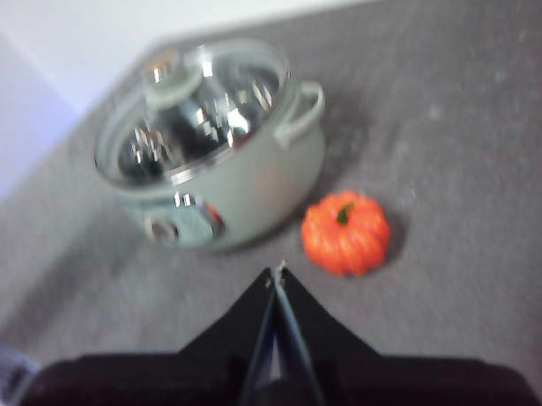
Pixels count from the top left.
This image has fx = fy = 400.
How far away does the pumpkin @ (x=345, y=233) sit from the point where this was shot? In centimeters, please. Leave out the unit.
35.4

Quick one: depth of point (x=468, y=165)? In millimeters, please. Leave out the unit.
411

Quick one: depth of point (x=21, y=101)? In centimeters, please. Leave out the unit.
113.1

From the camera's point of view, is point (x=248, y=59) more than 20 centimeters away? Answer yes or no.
Yes

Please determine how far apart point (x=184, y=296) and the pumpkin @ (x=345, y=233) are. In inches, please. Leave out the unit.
8.1

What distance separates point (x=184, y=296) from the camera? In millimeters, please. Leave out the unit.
450

